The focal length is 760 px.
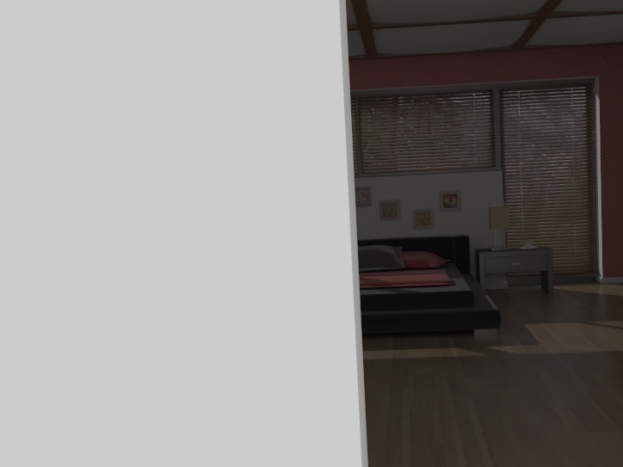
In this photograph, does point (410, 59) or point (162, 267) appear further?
point (410, 59)

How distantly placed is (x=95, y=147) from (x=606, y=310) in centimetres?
536

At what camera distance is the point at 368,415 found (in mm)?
3592

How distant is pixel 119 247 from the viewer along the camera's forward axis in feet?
5.21

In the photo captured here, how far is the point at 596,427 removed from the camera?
321 cm

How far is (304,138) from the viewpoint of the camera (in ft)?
5.01

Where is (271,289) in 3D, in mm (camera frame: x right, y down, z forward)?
(-81, 114, 1556)

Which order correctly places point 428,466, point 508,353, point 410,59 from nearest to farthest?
point 428,466 < point 508,353 < point 410,59

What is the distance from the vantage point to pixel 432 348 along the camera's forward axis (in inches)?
197

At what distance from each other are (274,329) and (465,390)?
260 cm

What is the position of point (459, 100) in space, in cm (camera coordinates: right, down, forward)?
(154, -138, 790)

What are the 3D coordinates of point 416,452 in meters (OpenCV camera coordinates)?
(0.43, 0.89, 3.04)

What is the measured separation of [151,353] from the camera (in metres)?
1.59

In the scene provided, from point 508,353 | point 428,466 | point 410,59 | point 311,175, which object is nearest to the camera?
point 311,175

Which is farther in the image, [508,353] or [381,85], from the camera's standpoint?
[381,85]

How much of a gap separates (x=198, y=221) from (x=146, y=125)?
22 centimetres

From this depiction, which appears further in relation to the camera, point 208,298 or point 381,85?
point 381,85

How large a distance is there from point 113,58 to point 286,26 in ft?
1.16

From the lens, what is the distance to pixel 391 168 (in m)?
8.09

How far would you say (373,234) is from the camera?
7.82 metres

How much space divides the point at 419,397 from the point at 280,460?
2.38m

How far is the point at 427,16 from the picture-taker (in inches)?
225

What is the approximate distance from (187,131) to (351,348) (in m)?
0.55
